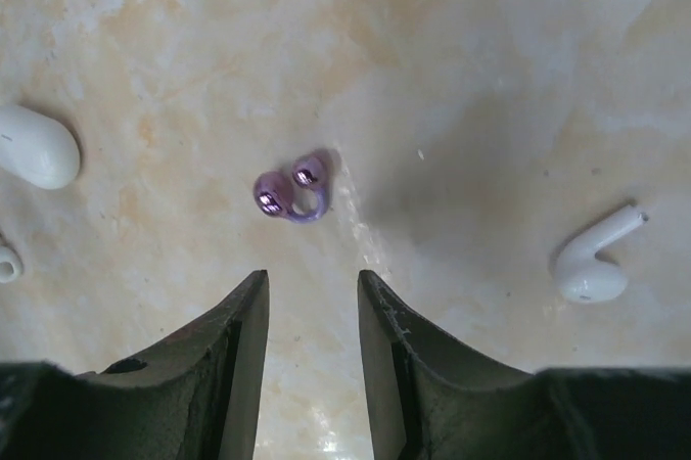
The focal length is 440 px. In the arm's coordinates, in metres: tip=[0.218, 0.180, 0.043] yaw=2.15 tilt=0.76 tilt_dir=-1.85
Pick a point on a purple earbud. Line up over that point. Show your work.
Purple earbud: at (272, 189)
Where the gripper would land: (356, 249)
Gap right in the image ≈ -0.029 m
Gap up in the image ≈ 0.023 m
Image right, in the arm's axes = (cos(yaw), sin(yaw)) = (cos(2.15), sin(2.15)) = (-0.547, 0.837)
Image up, in the arm's axes = (-sin(yaw), cos(yaw)) = (-0.837, -0.547)
Move = gap right · image right + gap up · image up = -0.029 · (-0.547, 0.837) + 0.023 · (-0.837, -0.547) = (-0.003, -0.037) m
Goal = tip + move = (0.218, 0.180) + (-0.003, -0.037) = (0.215, 0.143) m
Distance to move = √((-0.003)² + (-0.037)²) = 0.037 m
Lined up before the move (within 0.02 m)? 0.037 ≥ 0.02, so no
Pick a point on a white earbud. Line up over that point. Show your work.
White earbud: at (591, 280)
Where the gripper would land: (356, 249)
Gap right in the image ≈ 0.079 m
Gap up in the image ≈ 0.012 m, after correcting for the viewing angle (in raw pixels, the point is below the landing spot)
Image right, in the arm's axes = (cos(yaw), sin(yaw)) = (cos(2.15), sin(2.15)) = (-0.547, 0.837)
Image up, in the arm's axes = (-sin(yaw), cos(yaw)) = (-0.837, -0.547)
Move = gap right · image right + gap up · image up = 0.079 · (-0.547, 0.837) + 0.012 · (-0.837, -0.547) = (-0.053, 0.060) m
Goal = tip + move = (0.218, 0.180) + (-0.053, 0.060) = (0.165, 0.240) m
Distance to move = √((-0.053)² + 0.060²) = 0.080 m
Lined up before the move (within 0.02 m)? 0.080 ≥ 0.02, so no
